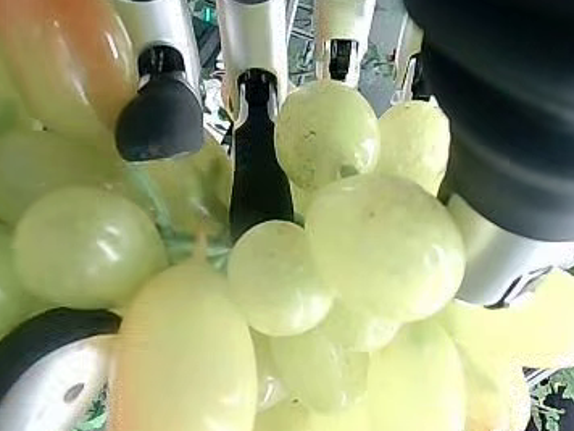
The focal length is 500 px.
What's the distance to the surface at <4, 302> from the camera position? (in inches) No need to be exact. 4 inches
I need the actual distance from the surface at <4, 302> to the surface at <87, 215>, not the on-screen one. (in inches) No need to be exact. 1 inch
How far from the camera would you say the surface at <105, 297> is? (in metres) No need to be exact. 0.09 metres
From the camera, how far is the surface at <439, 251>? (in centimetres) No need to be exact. 7 centimetres
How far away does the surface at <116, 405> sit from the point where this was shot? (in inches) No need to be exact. 3 inches
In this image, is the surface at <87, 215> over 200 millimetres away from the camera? No
